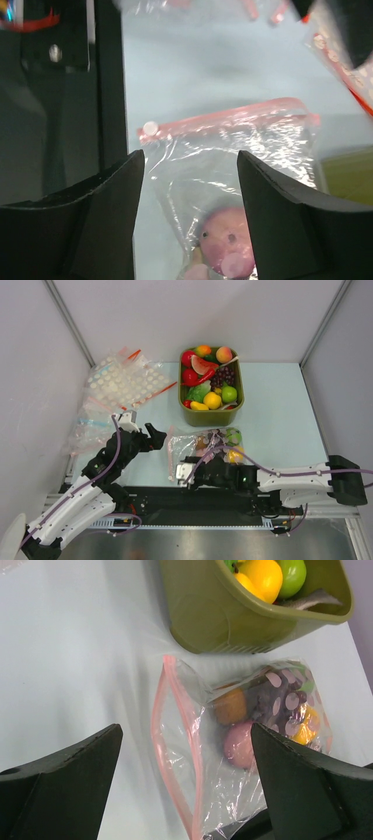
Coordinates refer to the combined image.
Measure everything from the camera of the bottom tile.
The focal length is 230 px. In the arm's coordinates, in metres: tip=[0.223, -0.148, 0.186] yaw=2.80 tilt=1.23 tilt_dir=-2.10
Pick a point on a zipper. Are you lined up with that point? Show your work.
Zipper: at (194, 741)
Where the gripper would land if lowered straight down: (126, 746)
Error right in the picture ≈ 0.055 m
Error up in the picture ≈ 0.000 m
Picture right, in the arm's axes = (cos(yaw), sin(yaw)) = (cos(2.80), sin(2.80)) = (-0.942, 0.335)
Picture up, in the arm's axes = (-sin(yaw), cos(yaw)) = (-0.335, -0.942)
Move = error right · picture right + error up · picture up = 0.055 · (-0.942, 0.335) + 0.000 · (-0.335, -0.942) = (-0.052, 0.018) m
New position = tip + move = (0.223, -0.148) + (-0.052, 0.018) = (0.171, -0.130) m
Distance to move = √((-0.052)² + 0.018²) = 0.055 m
Lined up (within 0.02 m)? 0.055 ≥ 0.02, so no
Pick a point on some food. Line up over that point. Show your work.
Food: at (238, 746)
Where the gripper would land if lowered straight down: (126, 746)
Error right in the picture ≈ 0.156 m
Error up in the picture ≈ 0.002 m
Picture right, in the arm's axes = (cos(yaw), sin(yaw)) = (cos(2.80), sin(2.80)) = (-0.942, 0.335)
Picture up, in the arm's axes = (-sin(yaw), cos(yaw)) = (-0.335, -0.942)
Move = error right · picture right + error up · picture up = 0.156 · (-0.942, 0.335) + 0.002 · (-0.335, -0.942) = (-0.148, 0.050) m
New position = tip + move = (0.223, -0.148) + (-0.148, 0.050) = (0.075, -0.098) m
Distance to move = √((-0.148)² + 0.050²) = 0.156 m
Lined up before moving (within 0.02 m)? 0.156 ≥ 0.02, so no
